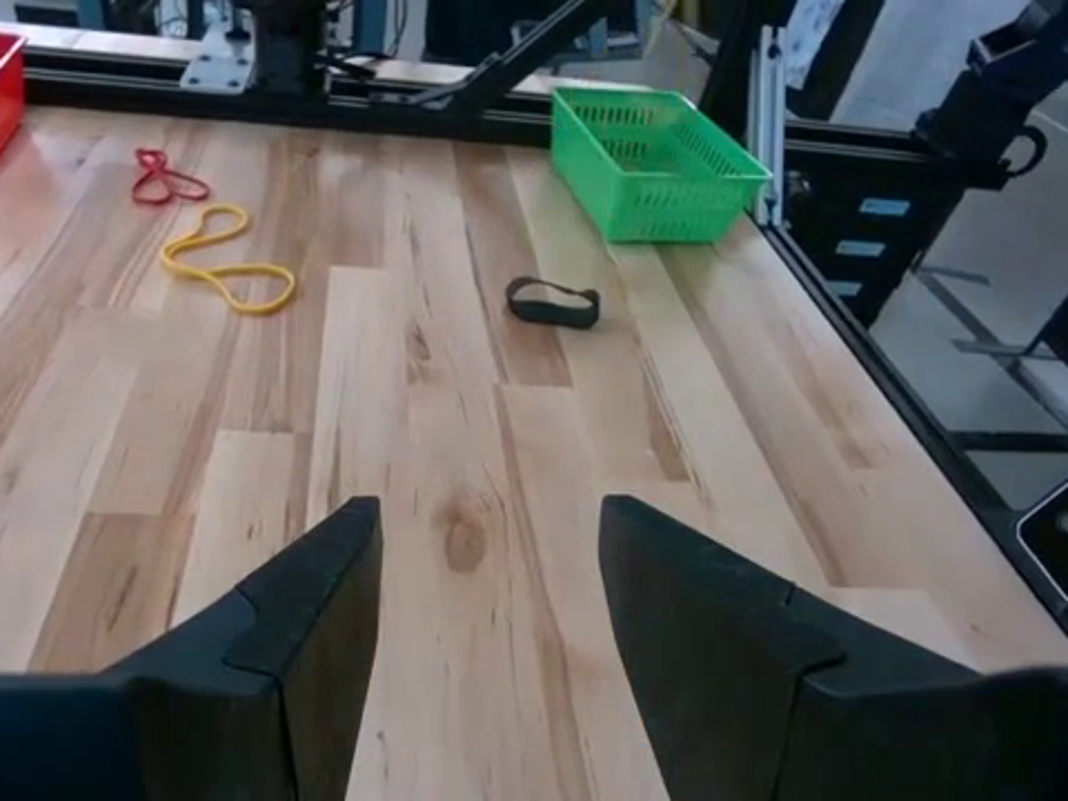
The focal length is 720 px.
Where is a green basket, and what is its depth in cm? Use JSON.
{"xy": [664, 179], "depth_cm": 45.9}
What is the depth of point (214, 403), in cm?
34.1
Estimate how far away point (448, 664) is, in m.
0.258
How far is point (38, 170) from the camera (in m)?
0.484
